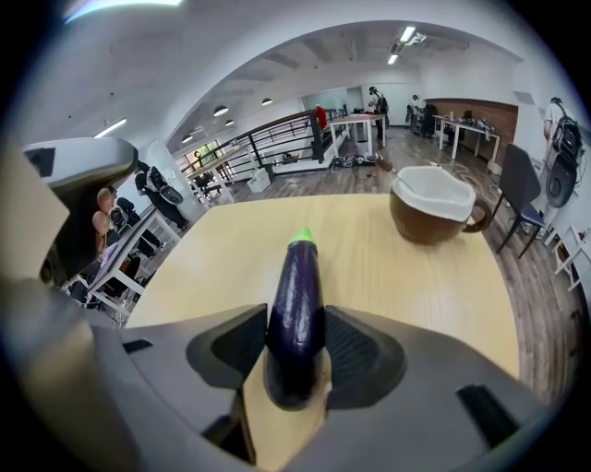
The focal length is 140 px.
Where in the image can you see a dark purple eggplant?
(295, 308)

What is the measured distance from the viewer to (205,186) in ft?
10.622

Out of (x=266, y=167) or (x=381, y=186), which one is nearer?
(x=381, y=186)

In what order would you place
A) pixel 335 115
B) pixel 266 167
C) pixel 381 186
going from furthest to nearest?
pixel 335 115 → pixel 266 167 → pixel 381 186

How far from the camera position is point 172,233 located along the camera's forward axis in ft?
4.288

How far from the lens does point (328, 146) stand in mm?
2833

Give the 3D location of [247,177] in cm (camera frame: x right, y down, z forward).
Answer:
(-118.5, -144.1, 307.7)

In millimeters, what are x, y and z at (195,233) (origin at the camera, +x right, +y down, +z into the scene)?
(-255, -10, 303)

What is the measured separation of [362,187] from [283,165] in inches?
75.82

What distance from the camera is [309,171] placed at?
2402 millimetres

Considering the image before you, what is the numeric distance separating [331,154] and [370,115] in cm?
115.6

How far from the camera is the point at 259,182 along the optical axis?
2.285 m

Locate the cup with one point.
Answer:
(432,204)

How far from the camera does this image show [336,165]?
2.257 metres

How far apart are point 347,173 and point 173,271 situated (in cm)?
227.3

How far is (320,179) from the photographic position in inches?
80.51

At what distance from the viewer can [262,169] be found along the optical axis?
226.4 centimetres

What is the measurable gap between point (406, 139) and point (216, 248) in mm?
5388

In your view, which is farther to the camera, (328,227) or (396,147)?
(396,147)
